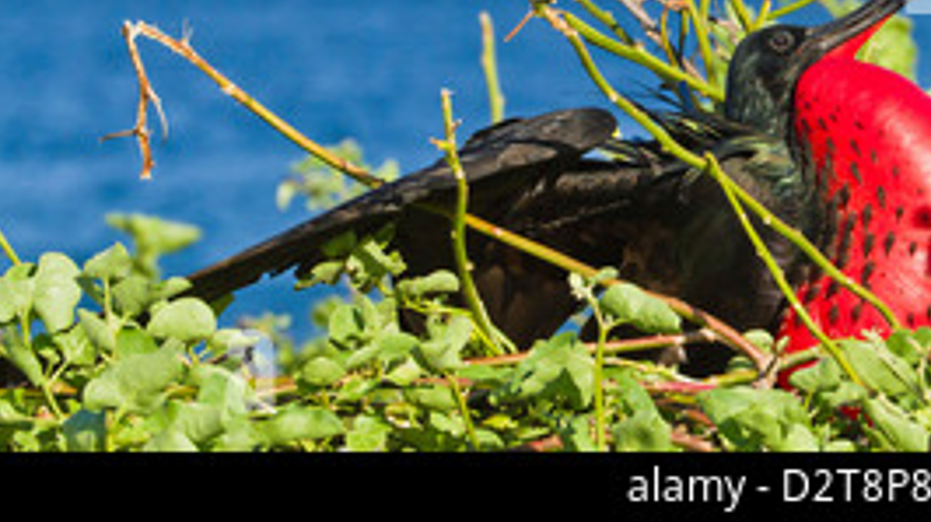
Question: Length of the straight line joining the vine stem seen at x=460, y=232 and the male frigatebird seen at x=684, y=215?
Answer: ~0.32 m.

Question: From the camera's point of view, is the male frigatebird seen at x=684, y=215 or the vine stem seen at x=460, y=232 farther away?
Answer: The male frigatebird.

